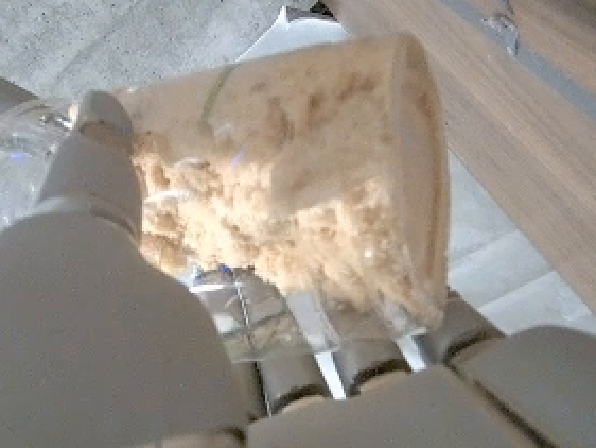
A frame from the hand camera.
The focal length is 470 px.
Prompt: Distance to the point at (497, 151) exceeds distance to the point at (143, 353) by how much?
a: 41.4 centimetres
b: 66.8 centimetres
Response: a

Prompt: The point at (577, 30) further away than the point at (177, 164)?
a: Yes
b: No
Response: a

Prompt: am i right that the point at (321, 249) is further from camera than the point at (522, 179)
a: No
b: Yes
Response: a

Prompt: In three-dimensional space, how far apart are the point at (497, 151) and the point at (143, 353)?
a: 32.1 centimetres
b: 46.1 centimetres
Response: b

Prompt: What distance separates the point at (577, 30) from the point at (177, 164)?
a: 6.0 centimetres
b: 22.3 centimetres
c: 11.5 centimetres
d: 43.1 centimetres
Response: b

